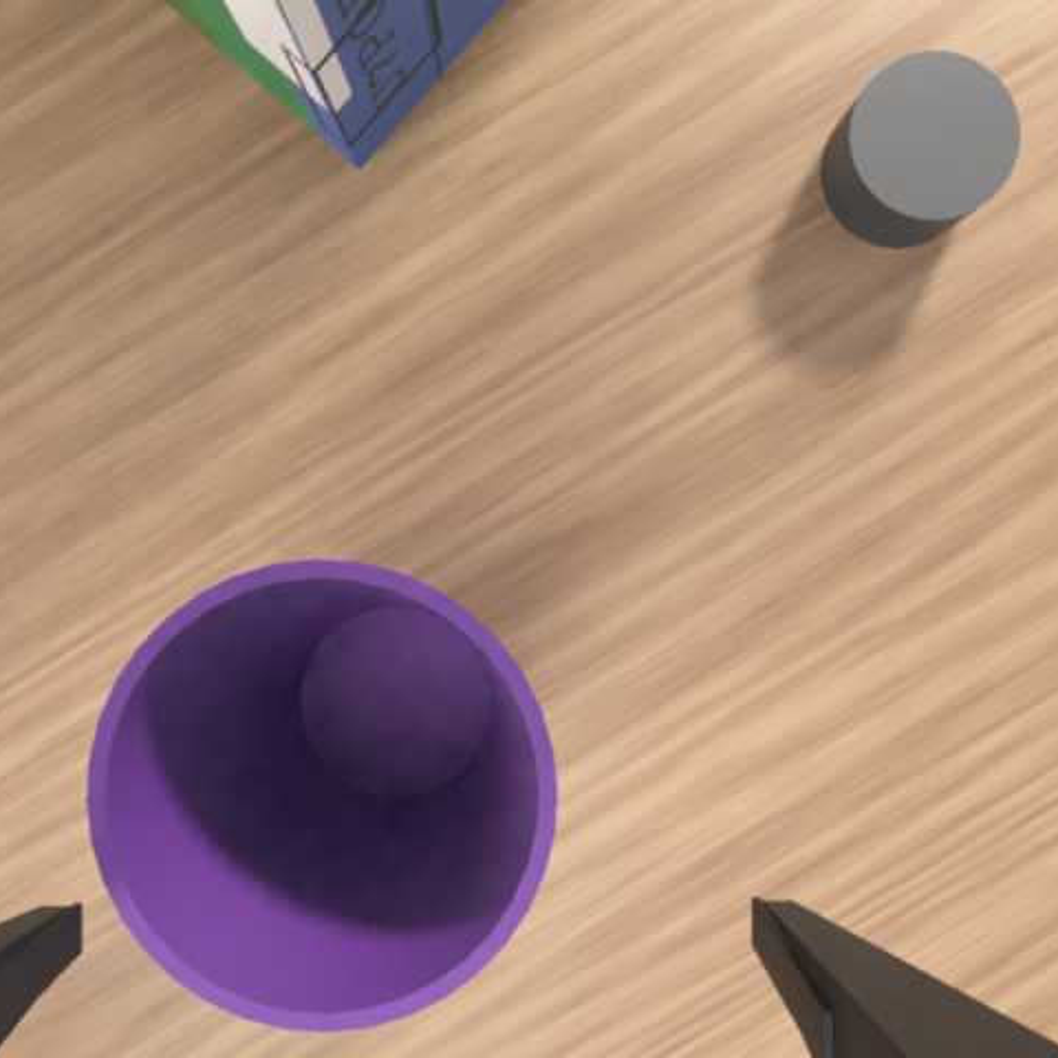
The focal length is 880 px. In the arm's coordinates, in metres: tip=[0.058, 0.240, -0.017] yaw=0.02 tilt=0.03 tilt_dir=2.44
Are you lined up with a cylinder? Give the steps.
Cylinder: at (920, 148)
Going straight down, the gripper lands at: (461, 773)
Error right in the picture ≈ 0.105 m
Error up in the picture ≈ 0.145 m
Picture right, in the arm's axes = (cos(yaw), sin(yaw)) = (cos(0.02), sin(0.02)) = (1.000, 0.020)
Picture up, in the arm's axes = (-sin(yaw), cos(yaw)) = (-0.020, 1.000)
Move = error right · picture right + error up · picture up = 0.105 · (1.000, 0.020) + 0.145 · (-0.020, 1.000) = (0.102, 0.147) m
Goal = tip + move = (0.058, 0.240) + (0.102, 0.147) = (0.160, 0.387) m
Length of the move = √(0.102² + 0.147²) = 0.179 m
Lined up (within 0.02 m)? 0.179 ≥ 0.02, so no
